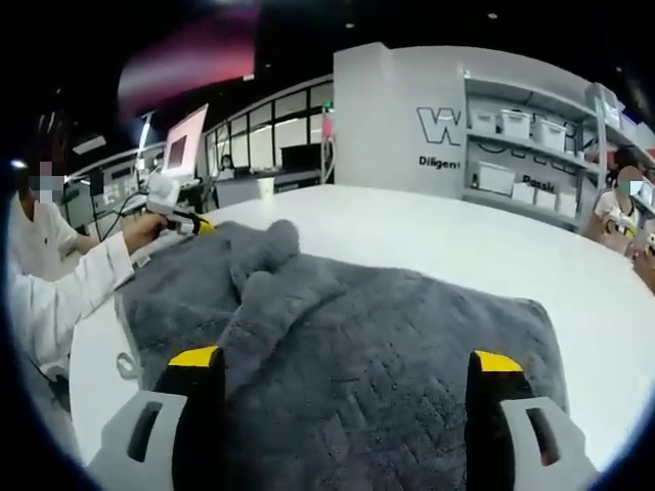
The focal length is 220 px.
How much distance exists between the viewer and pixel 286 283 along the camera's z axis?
24.1 cm

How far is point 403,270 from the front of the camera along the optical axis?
0.282m

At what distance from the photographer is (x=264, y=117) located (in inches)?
157.00

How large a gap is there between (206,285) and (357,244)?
0.250m

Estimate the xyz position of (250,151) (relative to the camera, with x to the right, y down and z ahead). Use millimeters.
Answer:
(-2215, -2563, 4620)

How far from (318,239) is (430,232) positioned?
0.235m

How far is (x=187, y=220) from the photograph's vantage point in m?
0.385

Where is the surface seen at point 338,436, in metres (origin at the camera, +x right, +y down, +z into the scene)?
(-0.001, 0.109, 0.097)

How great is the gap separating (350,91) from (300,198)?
97.72 inches

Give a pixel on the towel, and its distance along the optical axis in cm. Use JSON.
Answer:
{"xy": [389, 358], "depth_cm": 15.4}

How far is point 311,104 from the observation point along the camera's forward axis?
3.292m

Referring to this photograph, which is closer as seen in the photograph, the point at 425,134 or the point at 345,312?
the point at 345,312

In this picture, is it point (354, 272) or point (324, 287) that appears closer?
point (324, 287)

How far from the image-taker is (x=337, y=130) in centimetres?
262.4

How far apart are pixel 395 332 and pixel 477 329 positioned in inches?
3.30

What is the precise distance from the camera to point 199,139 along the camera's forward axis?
0.468 metres

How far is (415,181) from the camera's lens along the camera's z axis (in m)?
2.451

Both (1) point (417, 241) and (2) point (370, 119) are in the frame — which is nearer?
(1) point (417, 241)
